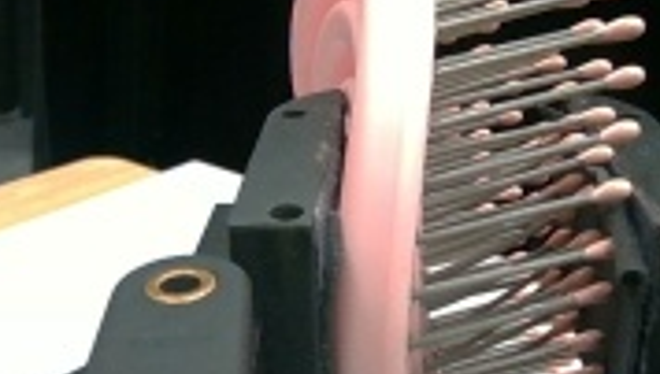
Of the spot at pixel (x=190, y=357) and the spot at pixel (x=109, y=268), which lies nearer to the camera?
(A) the spot at pixel (x=190, y=357)
(B) the spot at pixel (x=109, y=268)
A
Work out how far the spot at pixel (x=120, y=116) is from the camera's viewpoint.
(A) 0.698m
(B) 7.374m
(C) 3.361m
(D) 1.532m
D
Of the spot at pixel (x=94, y=290) and the spot at pixel (x=413, y=90), which has the smaller depth?
(A) the spot at pixel (x=413, y=90)
(B) the spot at pixel (x=94, y=290)
A
How much is the distance from the spot at pixel (x=109, y=268) to the spot at pixel (x=190, y=335)?
(A) 0.787m
(B) 1.446m
(C) 0.428m
C
Depth estimate for the spot at pixel (x=190, y=335), please.
(A) 0.070m
(B) 0.038m
A
What's the depth of the spot at pixel (x=202, y=309) in this frame?
(A) 0.205m
(B) 0.074m
(C) 0.342m
(D) 0.123m
B
Between the spot at pixel (x=413, y=90) and the spot at pixel (x=202, y=309), what's the distance?
(A) 0.076m
(B) 0.037m
B
